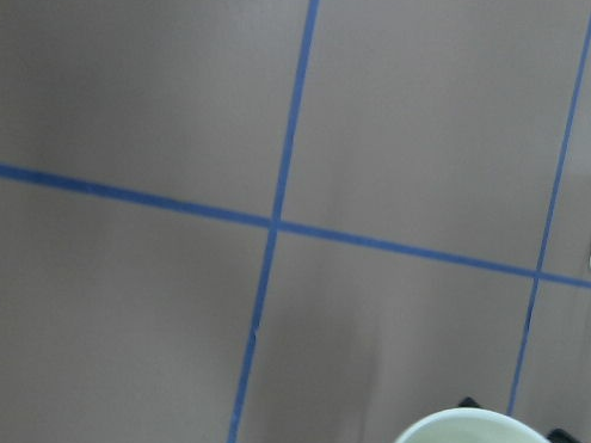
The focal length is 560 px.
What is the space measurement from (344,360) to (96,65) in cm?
35.8

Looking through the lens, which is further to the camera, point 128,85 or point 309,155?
point 309,155

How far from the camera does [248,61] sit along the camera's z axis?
1.664ft

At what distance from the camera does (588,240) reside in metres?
0.735

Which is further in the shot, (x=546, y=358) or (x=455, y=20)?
(x=546, y=358)

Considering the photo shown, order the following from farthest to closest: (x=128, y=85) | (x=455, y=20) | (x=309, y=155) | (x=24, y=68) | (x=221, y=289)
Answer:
1. (x=455, y=20)
2. (x=309, y=155)
3. (x=221, y=289)
4. (x=128, y=85)
5. (x=24, y=68)

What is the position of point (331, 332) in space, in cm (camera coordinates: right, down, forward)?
(3.6, 11.2, 55.6)

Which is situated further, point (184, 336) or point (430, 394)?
point (430, 394)

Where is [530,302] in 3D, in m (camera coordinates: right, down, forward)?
(0.293, 0.101, 0.685)

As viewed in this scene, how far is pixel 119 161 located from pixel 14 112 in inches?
3.27

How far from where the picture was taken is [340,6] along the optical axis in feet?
1.793

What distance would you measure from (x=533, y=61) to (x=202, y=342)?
1.684 ft

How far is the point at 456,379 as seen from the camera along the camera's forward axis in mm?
638

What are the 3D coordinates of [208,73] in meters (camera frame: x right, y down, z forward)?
(-0.076, -0.129, 0.490)

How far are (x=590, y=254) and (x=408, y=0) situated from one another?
0.422 meters

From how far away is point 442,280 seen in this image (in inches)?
24.46

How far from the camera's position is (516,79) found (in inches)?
26.17

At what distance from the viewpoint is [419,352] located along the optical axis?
0.611 metres

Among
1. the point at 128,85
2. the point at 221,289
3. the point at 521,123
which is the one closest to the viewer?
the point at 128,85

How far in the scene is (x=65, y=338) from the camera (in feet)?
1.455

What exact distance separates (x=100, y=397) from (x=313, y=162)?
11.09 inches

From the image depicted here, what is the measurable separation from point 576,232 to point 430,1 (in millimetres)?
359

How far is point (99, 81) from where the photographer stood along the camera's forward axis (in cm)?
44.9
